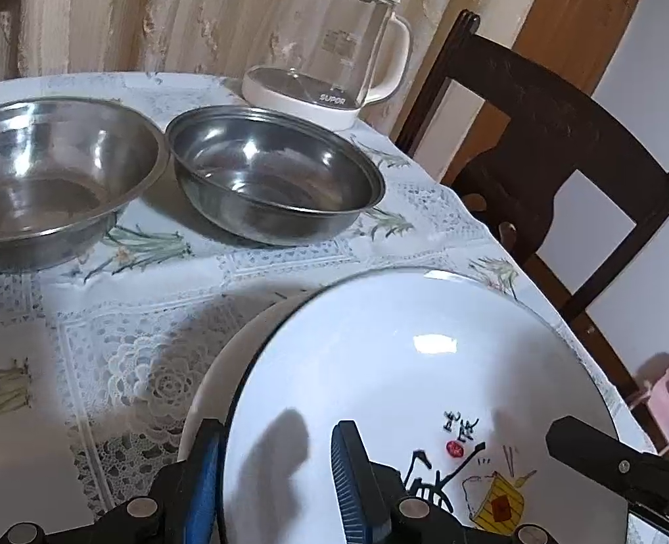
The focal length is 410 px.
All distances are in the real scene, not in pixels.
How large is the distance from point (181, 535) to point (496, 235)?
578mm

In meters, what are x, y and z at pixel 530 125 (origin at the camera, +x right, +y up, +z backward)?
(0.278, 0.210, -0.495)

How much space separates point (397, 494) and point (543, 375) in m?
0.129

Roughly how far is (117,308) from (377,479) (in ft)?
0.494

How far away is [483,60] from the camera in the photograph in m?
0.509

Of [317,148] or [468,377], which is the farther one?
[317,148]

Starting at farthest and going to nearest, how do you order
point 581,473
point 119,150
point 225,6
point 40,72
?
point 225,6 → point 40,72 → point 119,150 → point 581,473

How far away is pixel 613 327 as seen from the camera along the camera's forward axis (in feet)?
5.516

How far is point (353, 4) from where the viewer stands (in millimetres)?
394

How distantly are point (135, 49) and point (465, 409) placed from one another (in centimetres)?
71.2

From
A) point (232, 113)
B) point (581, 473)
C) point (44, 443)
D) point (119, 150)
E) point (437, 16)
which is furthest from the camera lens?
point (437, 16)

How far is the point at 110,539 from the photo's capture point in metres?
0.056

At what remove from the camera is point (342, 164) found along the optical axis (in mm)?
297

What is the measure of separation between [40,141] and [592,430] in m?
0.338

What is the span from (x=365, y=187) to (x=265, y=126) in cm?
9.1

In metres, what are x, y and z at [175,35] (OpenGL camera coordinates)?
(-0.265, 0.439, -0.600)

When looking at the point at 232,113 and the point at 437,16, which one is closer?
the point at 232,113

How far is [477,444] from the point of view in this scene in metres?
0.168

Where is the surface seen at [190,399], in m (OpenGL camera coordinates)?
(-0.061, -0.054, -0.159)

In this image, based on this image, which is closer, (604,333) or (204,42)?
(204,42)

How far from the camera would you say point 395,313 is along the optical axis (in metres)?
0.174

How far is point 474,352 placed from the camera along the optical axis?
0.184 meters

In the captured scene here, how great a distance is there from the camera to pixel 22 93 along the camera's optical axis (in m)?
0.302
